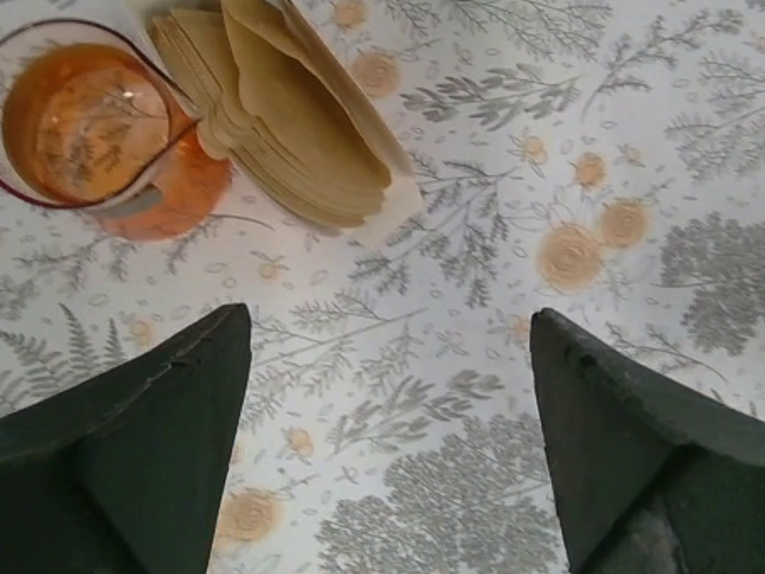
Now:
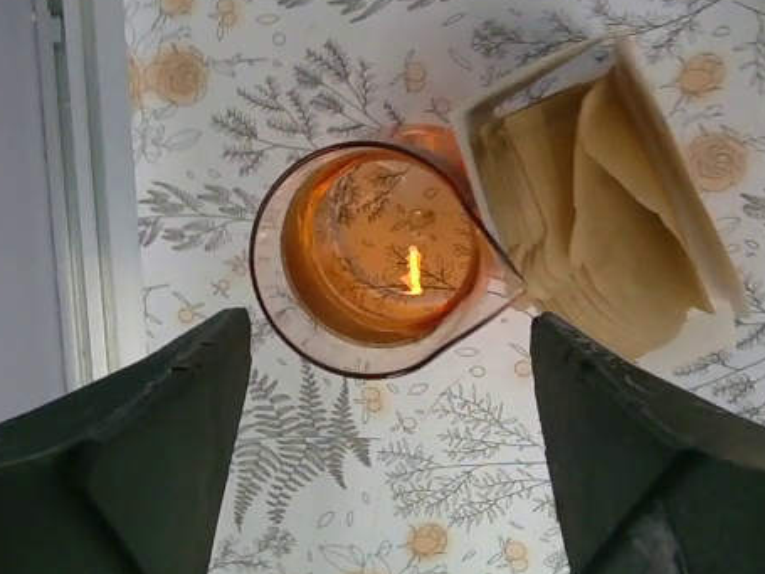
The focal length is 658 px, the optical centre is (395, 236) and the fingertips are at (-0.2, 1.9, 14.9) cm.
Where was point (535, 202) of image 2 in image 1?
[207, 68]
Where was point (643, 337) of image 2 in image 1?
[342, 197]
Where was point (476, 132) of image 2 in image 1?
[149, 20]
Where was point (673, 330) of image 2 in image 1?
[374, 206]
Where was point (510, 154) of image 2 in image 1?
[179, 33]
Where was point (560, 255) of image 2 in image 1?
[236, 105]
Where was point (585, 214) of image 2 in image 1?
[249, 72]
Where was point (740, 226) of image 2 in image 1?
[405, 118]
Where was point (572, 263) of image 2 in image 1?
[247, 112]
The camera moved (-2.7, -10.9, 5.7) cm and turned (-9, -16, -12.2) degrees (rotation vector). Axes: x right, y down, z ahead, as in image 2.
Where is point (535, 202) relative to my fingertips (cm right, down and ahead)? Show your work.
Match in image 1: (207, 68)
Lens distortion: small
With the camera's turn undone = (207, 68) rotated by (9, 16, 12.2) degrees = (441, -58)
Disparity in y = -58 - 202 = -260 px
Pixels from centre = -58 - 236 = -294 px
Depth = (focal length * move down - pixels from centre * move ahead) / disparity = (658 * (-10.9) - (-294) * 5.7) / (-260) = (-7172.2 - (-1675.8)) / (-260) = -5496.4 / (-260) = 21.1 cm
Right of the camera = (x - centre x) * depth / focal length = (535 - 395) * 21.1 / 658 = 4.5 cm
Down from the camera = (y - centre y) * depth / focal length = (202 - 236) * 21.1 / 658 = -1.1 cm
Offset = (right, down, depth) - fingertips = (4.5, -1.1, 21.1) - (-0.2, 1.9, 14.9) = (4.7, -3.0, 6.2) cm
Between the fingers? no
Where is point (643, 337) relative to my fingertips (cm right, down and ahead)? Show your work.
Match in image 1: (342, 197)
Lens distortion: small
With the camera's turn undone = (342, 197) rotated by (9, 16, 12.2) degrees = (549, 99)
Disparity in y = 99 - 337 = -238 px
Pixels from centre = 99 - 236 = -137 px
Depth = (focal length * move down - pixels from centre * move ahead) / disparity = (658 * (-10.9) - (-137) * 5.7) / (-238) = (-7172.2 - (-780.9)) / (-238) = -6391.3 / (-238) = 26.9 cm
Right of the camera = (x - centre x) * depth / focal length = (643 - 395) * 26.9 / 658 = 10.1 cm
Down from the camera = (y - centre y) * depth / focal length = (337 - 236) * 26.9 / 658 = 4.1 cm
Offset = (right, down, depth) - fingertips = (10.1, 4.1, 26.9) - (-0.2, 1.9, 14.9) = (10.3, 2.2, 12.0) cm
Between the fingers? no
